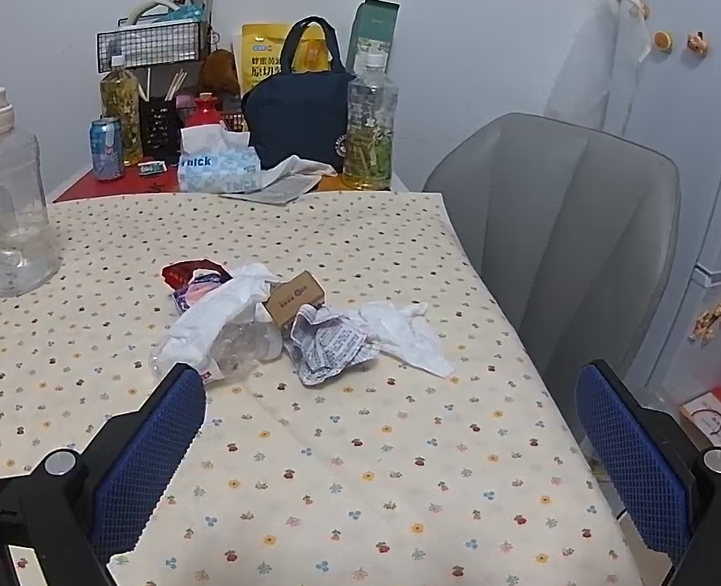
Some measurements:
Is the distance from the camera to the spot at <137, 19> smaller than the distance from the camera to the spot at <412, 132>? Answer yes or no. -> Yes.
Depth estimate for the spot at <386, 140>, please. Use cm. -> 75.1 centimetres.
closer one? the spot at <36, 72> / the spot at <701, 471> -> The spot at <701, 471>.
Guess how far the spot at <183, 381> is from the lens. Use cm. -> 10.5 centimetres.
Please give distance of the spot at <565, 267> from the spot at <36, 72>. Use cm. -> 134.3 centimetres.
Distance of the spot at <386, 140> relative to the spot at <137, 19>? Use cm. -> 69.8 centimetres.
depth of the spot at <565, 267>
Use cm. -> 71.4 centimetres.
